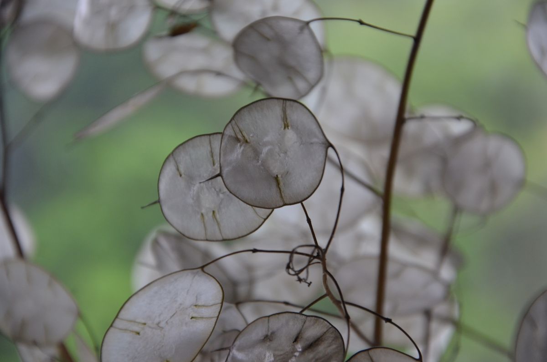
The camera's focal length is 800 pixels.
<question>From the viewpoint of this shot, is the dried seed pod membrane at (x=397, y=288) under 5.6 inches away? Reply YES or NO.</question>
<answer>NO</answer>
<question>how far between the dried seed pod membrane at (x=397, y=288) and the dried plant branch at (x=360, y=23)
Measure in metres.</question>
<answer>0.101</answer>
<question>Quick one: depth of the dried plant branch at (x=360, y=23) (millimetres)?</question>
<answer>272</answer>
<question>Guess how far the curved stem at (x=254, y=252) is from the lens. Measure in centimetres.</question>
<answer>26.1</answer>
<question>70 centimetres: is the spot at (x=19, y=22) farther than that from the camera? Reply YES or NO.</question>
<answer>NO</answer>
